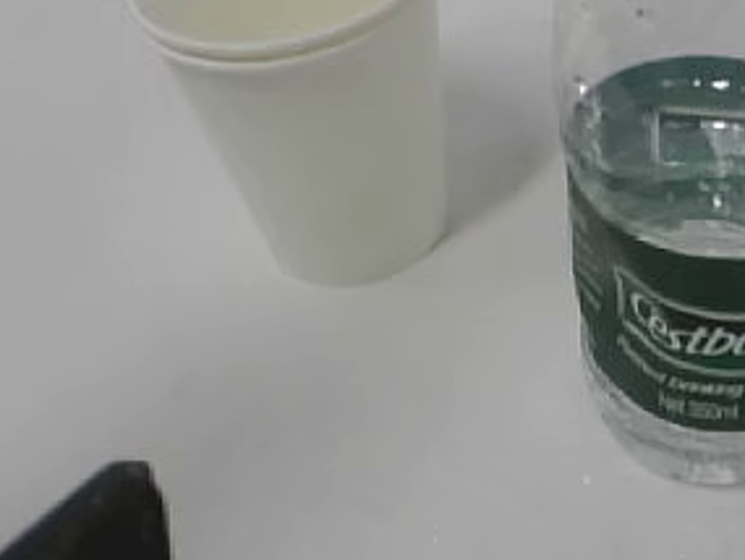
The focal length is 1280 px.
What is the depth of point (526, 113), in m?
0.400
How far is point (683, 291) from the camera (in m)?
0.241
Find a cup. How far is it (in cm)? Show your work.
Pixel: (312, 82)
Edges: (211, 144), (438, 13)
Apparent size = √((438 − 211)² + (144 − 13)²) = 262 px
Actual size ≈ 6.5 cm
Distance from the camera = focal length × actual size ÷ apparent size = 1280 × 6.5 ÷ 262 = 31.8 cm
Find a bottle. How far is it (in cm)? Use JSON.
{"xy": [714, 171], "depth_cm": 22.9}
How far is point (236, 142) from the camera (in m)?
0.312
